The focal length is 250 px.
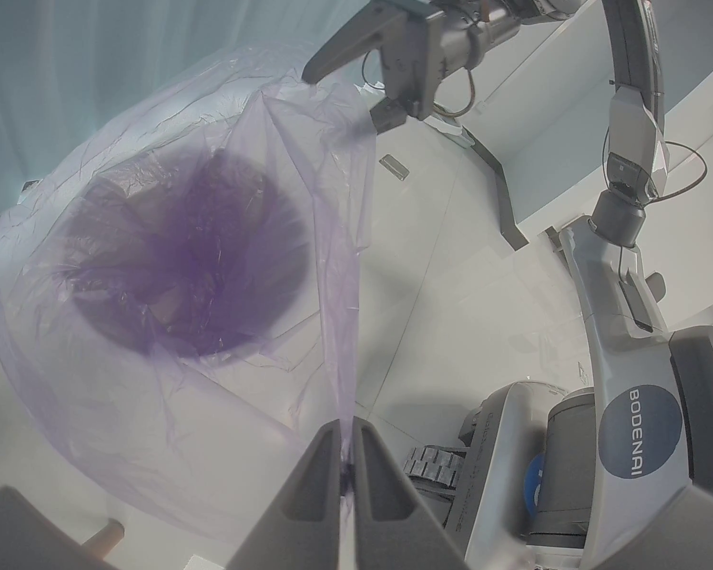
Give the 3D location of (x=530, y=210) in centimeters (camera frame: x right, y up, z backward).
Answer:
(89.3, 38.5, -110.2)

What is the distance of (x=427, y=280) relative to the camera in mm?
676

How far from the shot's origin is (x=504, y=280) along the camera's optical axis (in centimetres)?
96.0

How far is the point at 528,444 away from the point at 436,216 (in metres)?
0.784

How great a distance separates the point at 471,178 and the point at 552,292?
0.854 metres

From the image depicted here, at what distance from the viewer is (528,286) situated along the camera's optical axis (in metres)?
1.103

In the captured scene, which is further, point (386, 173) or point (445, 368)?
point (386, 173)

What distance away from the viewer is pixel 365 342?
474 mm

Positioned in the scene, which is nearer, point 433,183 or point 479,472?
point 479,472

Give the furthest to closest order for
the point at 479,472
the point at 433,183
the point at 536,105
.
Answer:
1. the point at 536,105
2. the point at 433,183
3. the point at 479,472

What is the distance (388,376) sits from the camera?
18.28 inches

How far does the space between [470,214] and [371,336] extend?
2.935 ft

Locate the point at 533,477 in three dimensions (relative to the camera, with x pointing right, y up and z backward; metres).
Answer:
(0.232, -0.242, -0.223)

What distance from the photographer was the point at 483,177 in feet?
5.158

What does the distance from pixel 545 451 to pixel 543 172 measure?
5.099 ft

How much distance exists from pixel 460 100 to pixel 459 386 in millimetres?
2122

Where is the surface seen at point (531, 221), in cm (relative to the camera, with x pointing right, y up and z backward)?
(88.1, 32.6, -109.0)

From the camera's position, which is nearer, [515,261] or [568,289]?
[515,261]

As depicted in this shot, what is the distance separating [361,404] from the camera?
1.336 ft

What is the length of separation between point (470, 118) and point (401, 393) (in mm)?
2208

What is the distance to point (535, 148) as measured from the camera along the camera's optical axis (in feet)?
4.829

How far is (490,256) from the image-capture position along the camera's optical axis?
989mm

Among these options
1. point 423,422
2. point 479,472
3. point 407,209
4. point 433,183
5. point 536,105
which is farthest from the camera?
point 536,105
